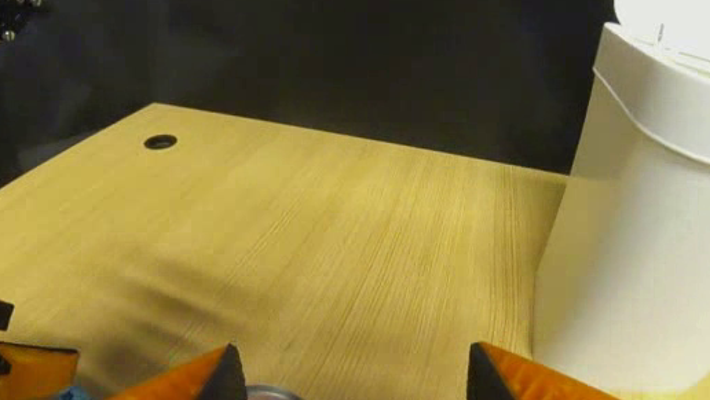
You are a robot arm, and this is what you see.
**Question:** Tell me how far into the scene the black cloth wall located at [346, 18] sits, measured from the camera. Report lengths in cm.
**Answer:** 52 cm

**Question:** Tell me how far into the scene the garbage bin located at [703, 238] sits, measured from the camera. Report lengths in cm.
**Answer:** 20 cm

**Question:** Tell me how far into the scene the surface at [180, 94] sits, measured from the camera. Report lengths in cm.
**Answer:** 71 cm

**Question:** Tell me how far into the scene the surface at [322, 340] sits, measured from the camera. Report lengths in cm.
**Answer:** 35 cm

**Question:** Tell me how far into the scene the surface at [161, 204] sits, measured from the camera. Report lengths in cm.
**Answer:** 50 cm

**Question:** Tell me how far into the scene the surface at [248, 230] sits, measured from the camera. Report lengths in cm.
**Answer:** 48 cm

